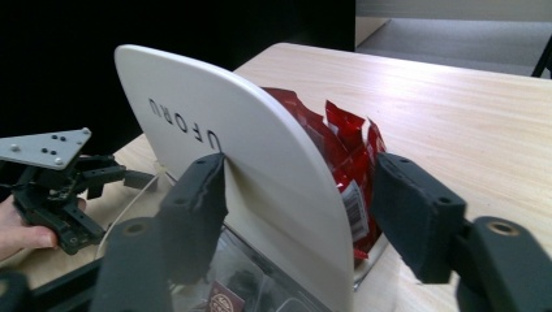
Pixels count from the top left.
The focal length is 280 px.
distance from camera to the point at (67,22): 26 inches
distance from camera to the point at (466,51): 57 inches
distance from camera to the point at (305,91): 18 inches
distance from camera to the point at (481,137): 12 inches
